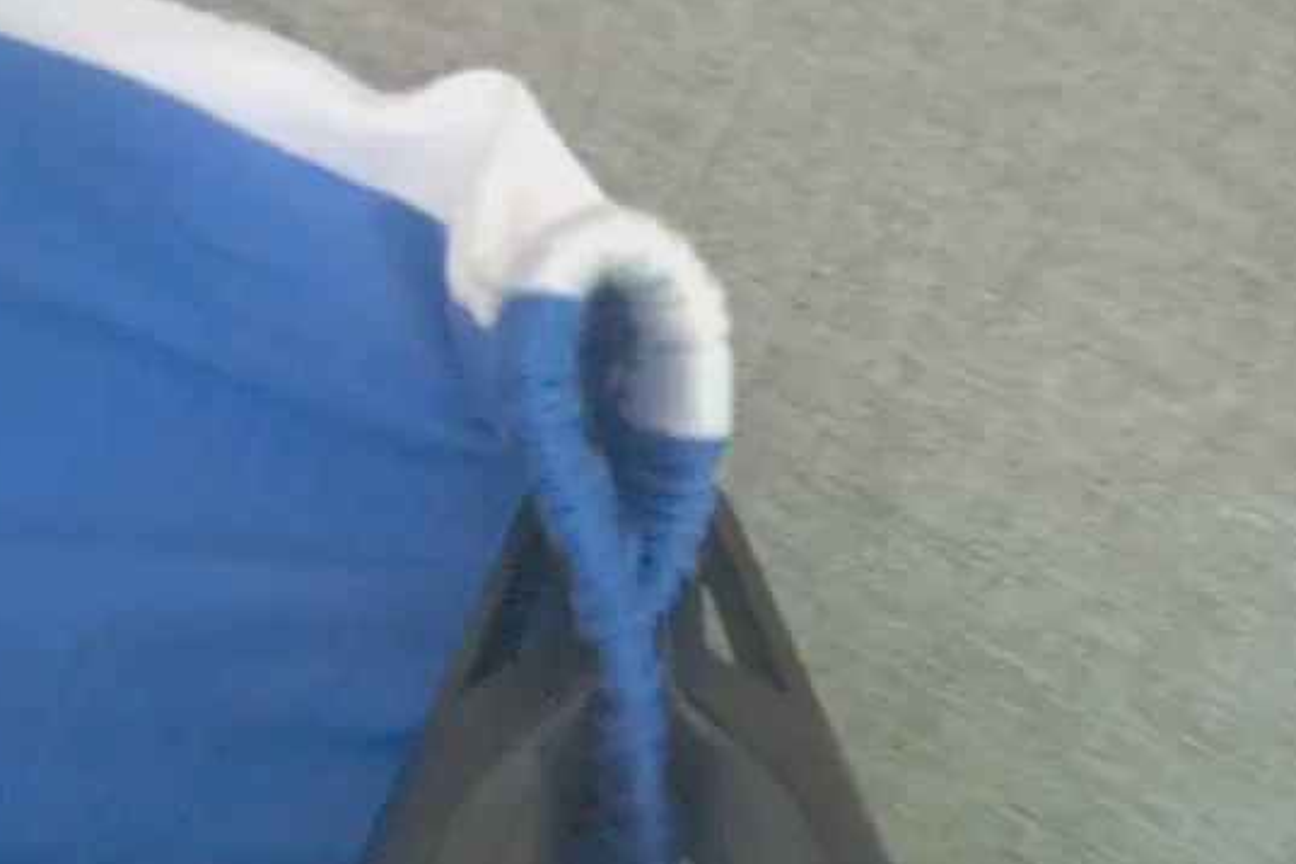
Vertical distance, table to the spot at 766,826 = 4.6 centimeters
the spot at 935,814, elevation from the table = 0.0 centimeters
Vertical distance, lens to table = 11.8 centimeters
